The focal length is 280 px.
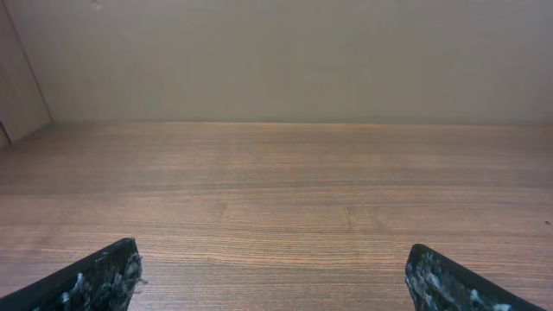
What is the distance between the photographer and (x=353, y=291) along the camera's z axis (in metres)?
0.268

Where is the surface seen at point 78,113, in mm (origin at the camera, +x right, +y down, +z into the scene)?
(-465, -100, 649)

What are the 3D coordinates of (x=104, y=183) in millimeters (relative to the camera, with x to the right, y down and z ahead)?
(-265, 42, 429)

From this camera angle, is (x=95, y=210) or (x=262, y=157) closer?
(x=95, y=210)

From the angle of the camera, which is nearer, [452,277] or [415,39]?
[452,277]

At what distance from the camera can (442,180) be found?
42.8 centimetres

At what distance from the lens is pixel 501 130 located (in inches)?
23.09

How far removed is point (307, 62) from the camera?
574mm

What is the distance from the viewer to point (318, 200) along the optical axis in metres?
0.389

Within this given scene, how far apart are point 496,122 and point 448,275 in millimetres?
709

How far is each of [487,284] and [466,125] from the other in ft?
2.151

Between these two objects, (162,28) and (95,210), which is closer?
(95,210)

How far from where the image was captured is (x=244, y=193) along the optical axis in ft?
1.333

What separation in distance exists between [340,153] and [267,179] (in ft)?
0.496

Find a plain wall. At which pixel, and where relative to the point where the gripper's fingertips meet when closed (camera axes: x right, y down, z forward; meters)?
(276, 52), offset (0.001, -0.244, 0.471)

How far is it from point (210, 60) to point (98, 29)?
23.1cm

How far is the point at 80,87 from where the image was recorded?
0.619 metres

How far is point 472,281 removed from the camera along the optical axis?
6.7 cm
